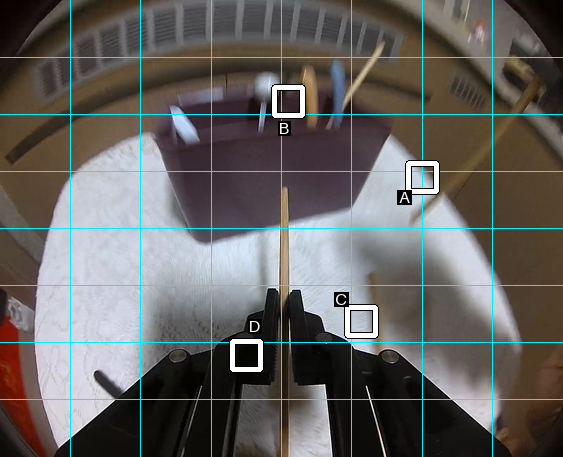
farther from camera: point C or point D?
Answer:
point C
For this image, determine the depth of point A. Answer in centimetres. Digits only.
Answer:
30.6
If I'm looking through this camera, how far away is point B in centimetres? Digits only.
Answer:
17.0
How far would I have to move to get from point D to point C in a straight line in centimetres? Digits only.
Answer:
12.7
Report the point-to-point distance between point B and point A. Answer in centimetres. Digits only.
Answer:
27.3
